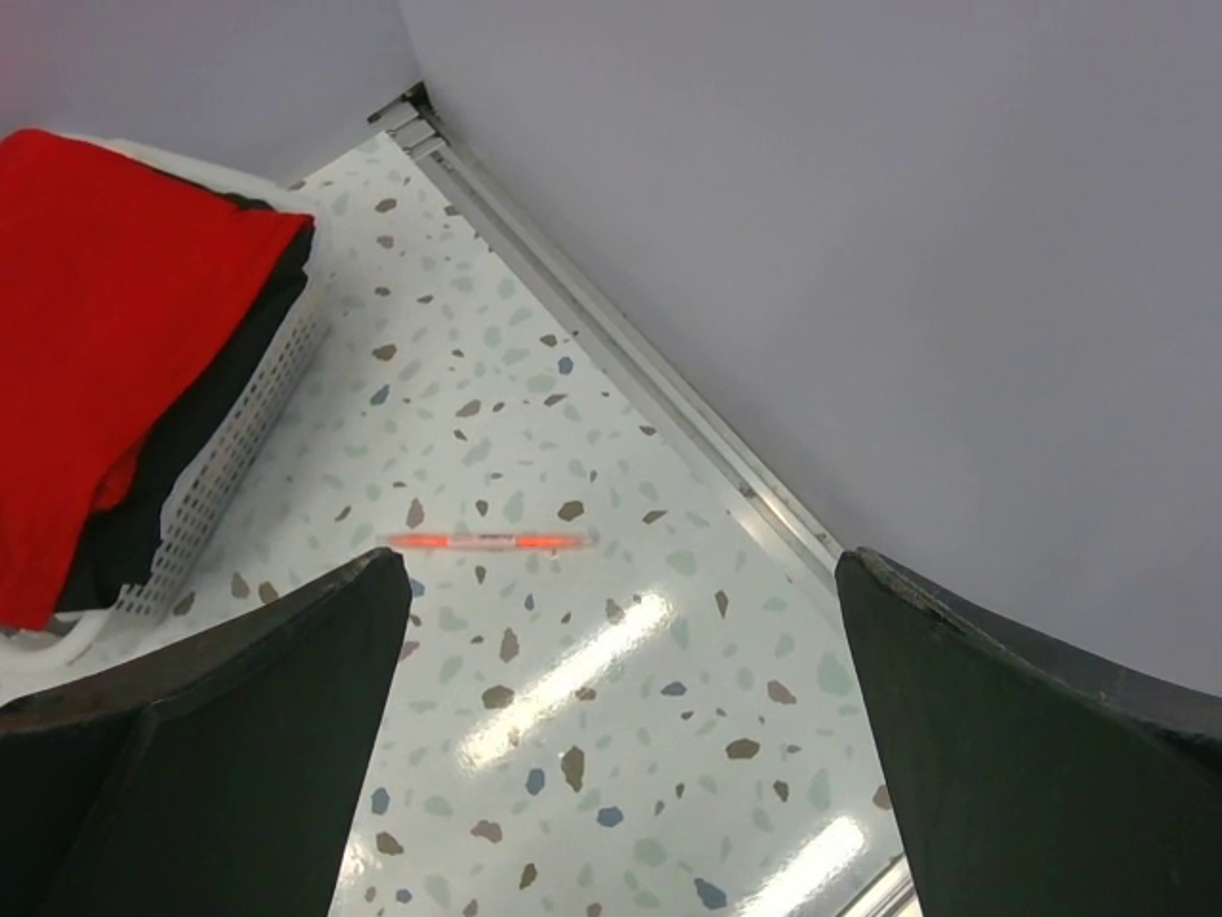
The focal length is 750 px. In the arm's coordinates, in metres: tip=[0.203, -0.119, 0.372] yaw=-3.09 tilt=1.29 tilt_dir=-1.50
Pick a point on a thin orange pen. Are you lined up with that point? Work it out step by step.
Thin orange pen: at (409, 539)
Going straight down, the gripper lands at: (669, 723)
Error right in the image ≈ -0.182 m
Error up in the image ≈ 0.126 m
Image right, in the arm's axes = (cos(yaw), sin(yaw)) = (cos(-3.09), sin(-3.09)) = (-0.999, -0.052)
Image up, in the arm's axes = (-sin(yaw), cos(yaw)) = (0.052, -0.999)
Move = error right × image right + error up × image up = -0.182 × (-0.999, -0.052) + 0.126 × (0.052, -0.999) = (0.188, -0.116) m
Target = tip + move = (0.203, -0.119) + (0.188, -0.116) = (0.391, -0.235) m
Length of the move = √(0.188² + (-0.116)²) = 0.221 m
Lined up (within 0.02 m)? 0.221 ≥ 0.02, so no
